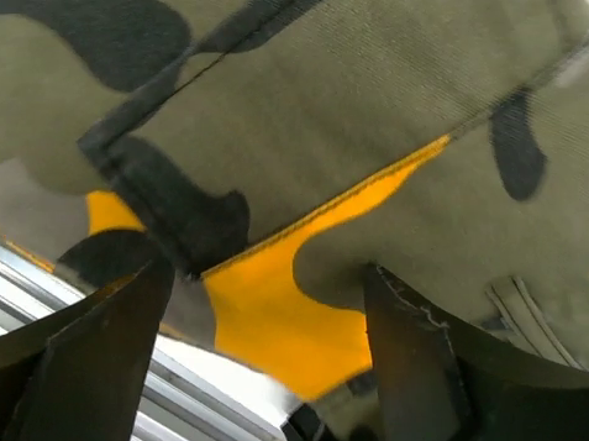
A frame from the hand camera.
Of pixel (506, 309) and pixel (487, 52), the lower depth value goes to pixel (487, 52).
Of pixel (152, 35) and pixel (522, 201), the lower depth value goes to pixel (152, 35).
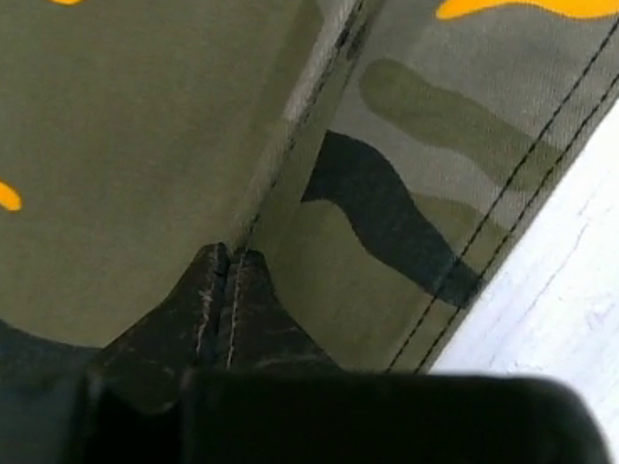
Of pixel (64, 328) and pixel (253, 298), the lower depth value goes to pixel (253, 298).
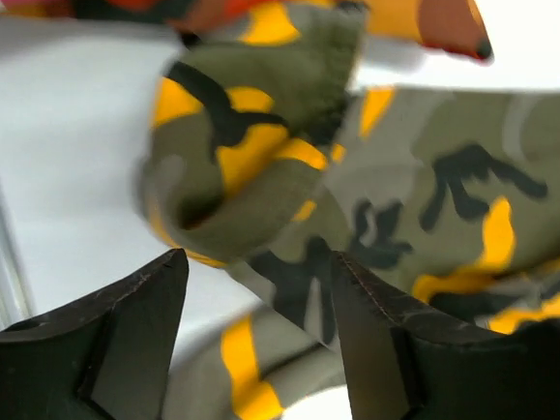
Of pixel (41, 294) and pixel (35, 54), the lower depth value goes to pixel (35, 54).
